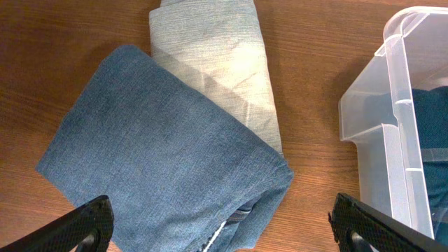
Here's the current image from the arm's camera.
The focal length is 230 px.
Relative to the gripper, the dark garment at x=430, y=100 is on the right.
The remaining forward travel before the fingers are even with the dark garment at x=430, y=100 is 157 mm.
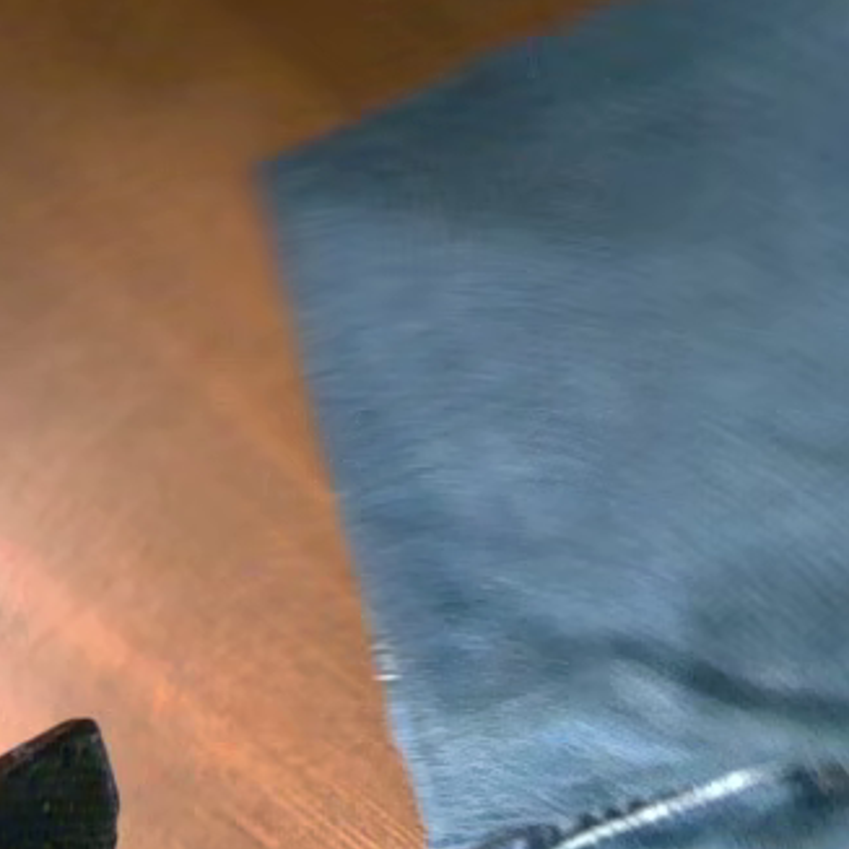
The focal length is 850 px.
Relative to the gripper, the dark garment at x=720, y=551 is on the right.
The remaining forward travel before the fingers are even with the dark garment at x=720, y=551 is 107 mm.
